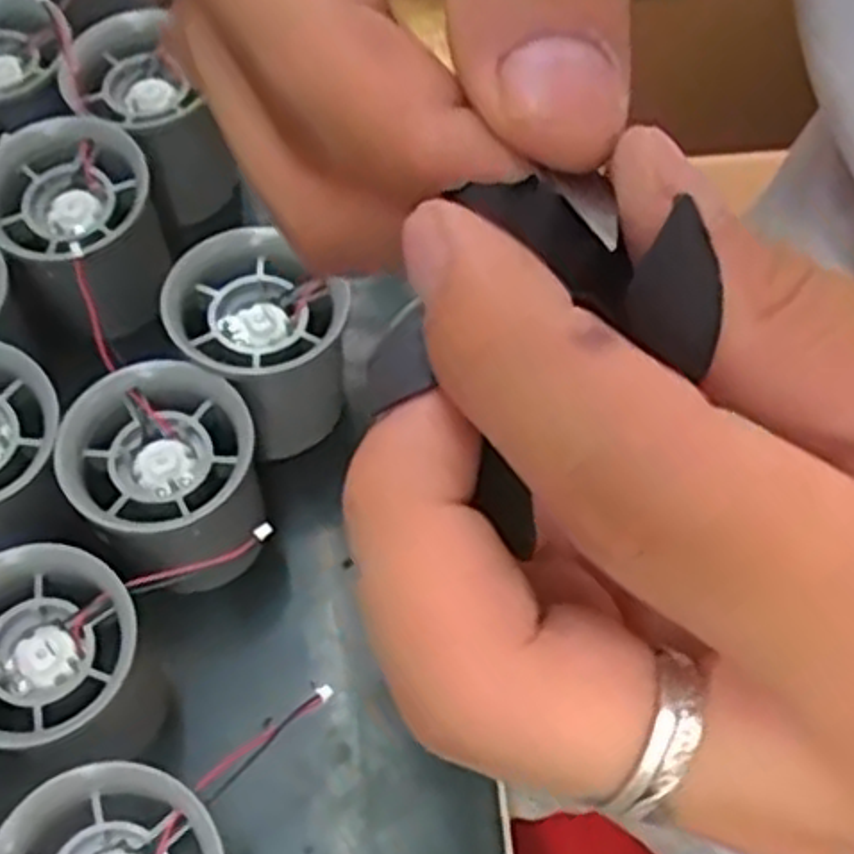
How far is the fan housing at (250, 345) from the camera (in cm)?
33.5
